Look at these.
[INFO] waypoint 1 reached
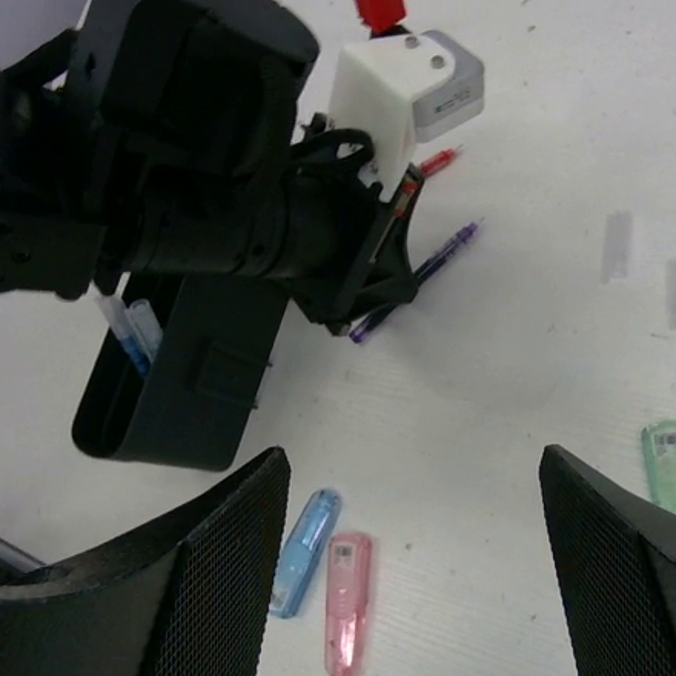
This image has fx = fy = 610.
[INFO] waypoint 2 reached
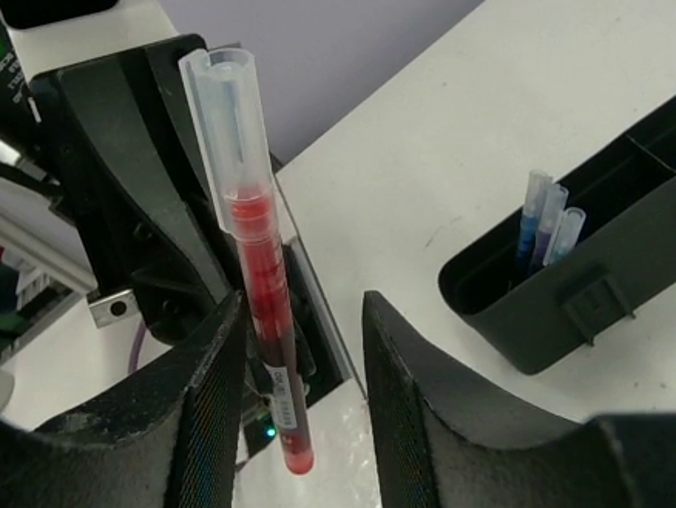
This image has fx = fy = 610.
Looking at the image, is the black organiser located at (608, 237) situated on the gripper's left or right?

right

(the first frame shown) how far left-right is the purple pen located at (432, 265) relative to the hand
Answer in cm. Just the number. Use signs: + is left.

-0.9

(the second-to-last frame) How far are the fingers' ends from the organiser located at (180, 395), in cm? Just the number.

27.8

